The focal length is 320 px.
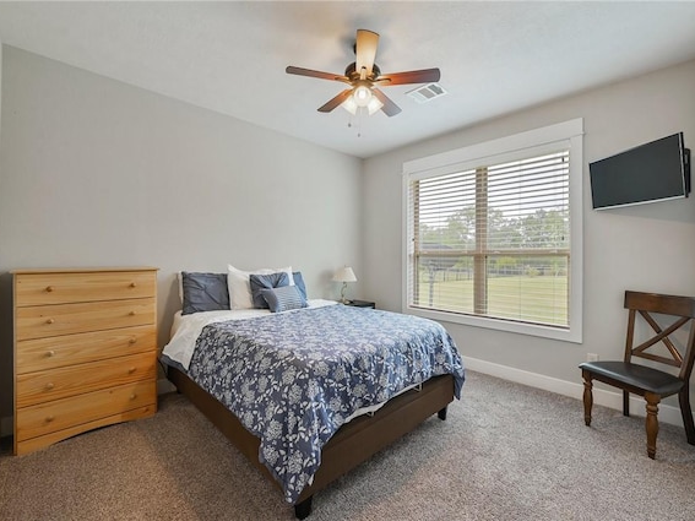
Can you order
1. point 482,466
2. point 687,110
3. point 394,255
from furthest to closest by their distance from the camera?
point 394,255 > point 687,110 > point 482,466

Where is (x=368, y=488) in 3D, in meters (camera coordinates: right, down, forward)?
(0.12, 1.26, 1.79)

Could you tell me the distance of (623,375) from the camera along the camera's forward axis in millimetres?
2158

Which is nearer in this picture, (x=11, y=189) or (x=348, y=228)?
(x=11, y=189)

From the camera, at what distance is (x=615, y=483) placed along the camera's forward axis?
179 cm

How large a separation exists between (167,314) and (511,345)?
11.2 ft

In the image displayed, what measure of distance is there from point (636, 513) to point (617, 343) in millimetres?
1468

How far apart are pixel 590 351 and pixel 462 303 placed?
129cm

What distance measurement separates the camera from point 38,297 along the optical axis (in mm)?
2174

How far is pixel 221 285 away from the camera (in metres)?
3.19

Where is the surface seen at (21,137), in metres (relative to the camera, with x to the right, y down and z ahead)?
(-2.38, -0.89, 2.42)

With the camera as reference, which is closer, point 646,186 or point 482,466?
point 482,466

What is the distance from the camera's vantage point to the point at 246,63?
250 centimetres

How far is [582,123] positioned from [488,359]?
8.05 ft

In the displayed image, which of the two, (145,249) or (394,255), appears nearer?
(145,249)

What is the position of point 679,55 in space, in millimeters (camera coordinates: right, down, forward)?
(2389, -1469, 2276)

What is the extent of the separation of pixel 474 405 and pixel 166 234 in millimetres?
3181

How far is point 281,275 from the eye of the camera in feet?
11.3

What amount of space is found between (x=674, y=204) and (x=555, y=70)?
1354 millimetres

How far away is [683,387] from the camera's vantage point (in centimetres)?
206

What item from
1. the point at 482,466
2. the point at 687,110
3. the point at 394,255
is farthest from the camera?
the point at 394,255

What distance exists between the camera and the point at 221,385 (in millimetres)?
2055

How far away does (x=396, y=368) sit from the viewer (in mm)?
2026
